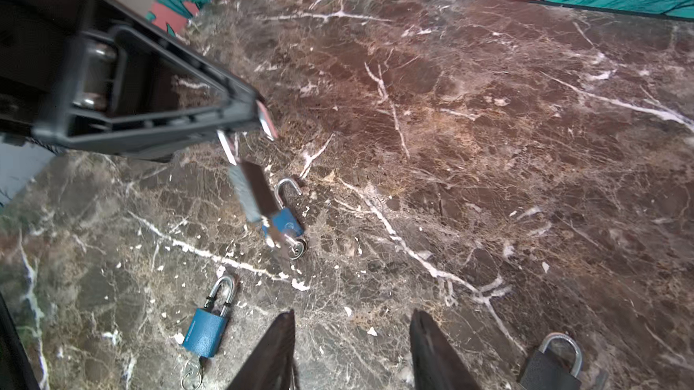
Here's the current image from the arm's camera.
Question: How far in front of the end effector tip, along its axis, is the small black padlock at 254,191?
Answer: 4.6 cm.

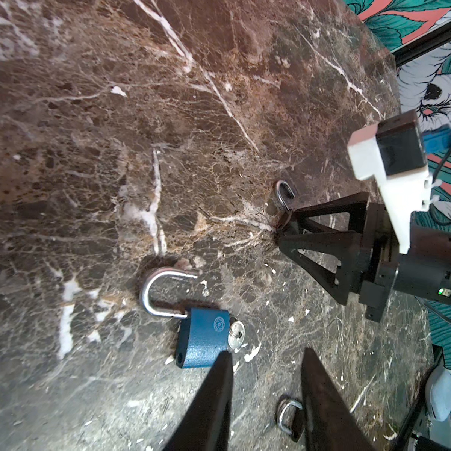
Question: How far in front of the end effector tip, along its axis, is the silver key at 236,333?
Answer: 8.6 cm.

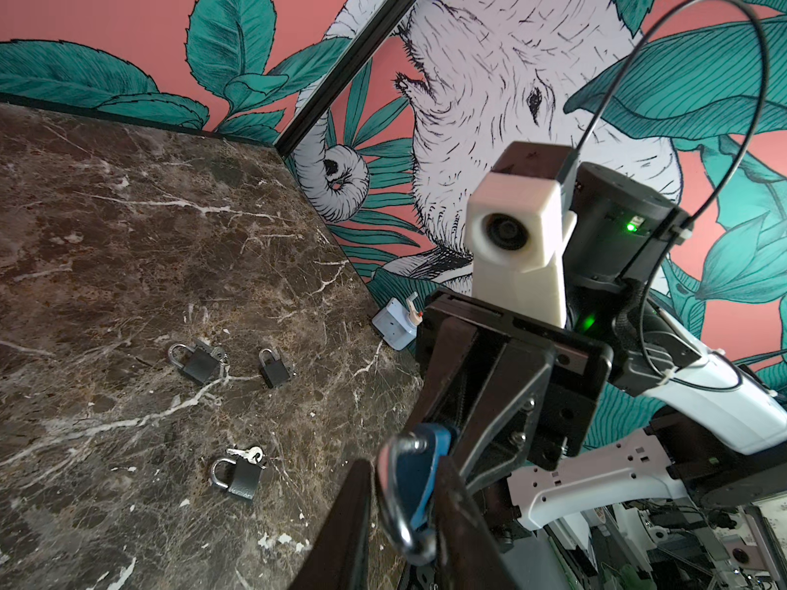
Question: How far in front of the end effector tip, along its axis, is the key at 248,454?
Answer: 19.3 cm.

